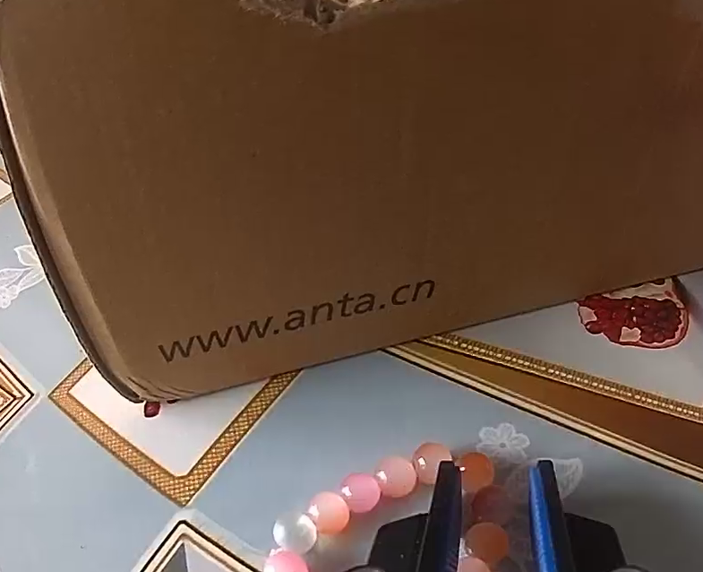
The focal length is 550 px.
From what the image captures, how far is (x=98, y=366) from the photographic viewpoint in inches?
5.06

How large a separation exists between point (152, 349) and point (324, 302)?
0.04 m

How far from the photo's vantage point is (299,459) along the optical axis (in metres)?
0.14

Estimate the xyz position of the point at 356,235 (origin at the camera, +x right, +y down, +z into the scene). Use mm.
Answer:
(1, -11, 121)

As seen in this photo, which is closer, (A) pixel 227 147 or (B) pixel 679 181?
(A) pixel 227 147

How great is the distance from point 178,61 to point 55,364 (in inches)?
4.88

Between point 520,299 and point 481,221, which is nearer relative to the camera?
point 481,221

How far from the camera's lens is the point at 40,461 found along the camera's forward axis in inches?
5.44

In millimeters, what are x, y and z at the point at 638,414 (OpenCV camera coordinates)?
(80, 36, 137)

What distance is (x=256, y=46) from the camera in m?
0.09

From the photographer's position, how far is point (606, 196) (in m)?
0.14

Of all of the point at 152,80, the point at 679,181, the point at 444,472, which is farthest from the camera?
the point at 679,181

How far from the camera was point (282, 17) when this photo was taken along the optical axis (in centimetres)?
8.4

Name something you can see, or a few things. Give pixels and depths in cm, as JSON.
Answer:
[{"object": "cardboard box", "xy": [440, 177], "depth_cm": 11.6}]

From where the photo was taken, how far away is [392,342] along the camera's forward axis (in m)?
0.16

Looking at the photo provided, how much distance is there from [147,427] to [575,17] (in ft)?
0.48

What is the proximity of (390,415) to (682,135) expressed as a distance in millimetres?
110

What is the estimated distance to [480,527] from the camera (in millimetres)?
114
